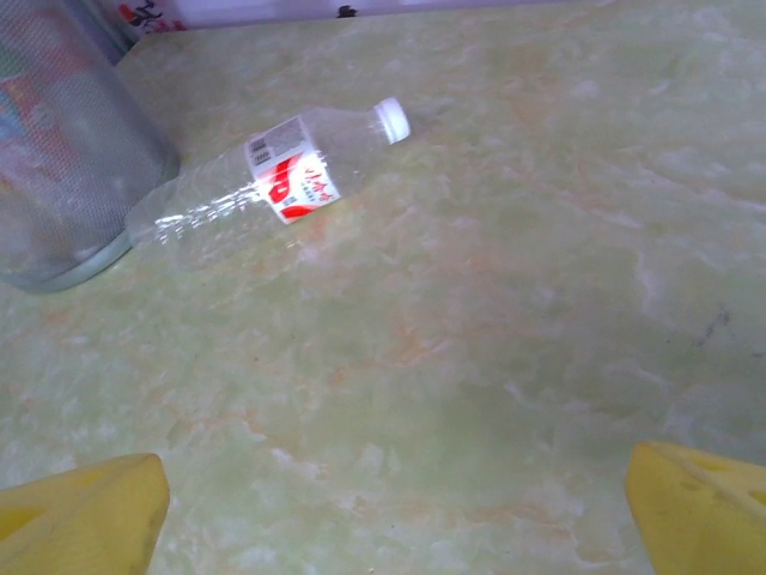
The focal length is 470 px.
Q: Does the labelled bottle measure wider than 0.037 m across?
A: yes
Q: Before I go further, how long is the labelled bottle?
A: 0.228 m
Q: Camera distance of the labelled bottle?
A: 0.333 m
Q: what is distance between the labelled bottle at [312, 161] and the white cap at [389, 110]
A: 0.070 m
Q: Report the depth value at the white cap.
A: 0.347 m
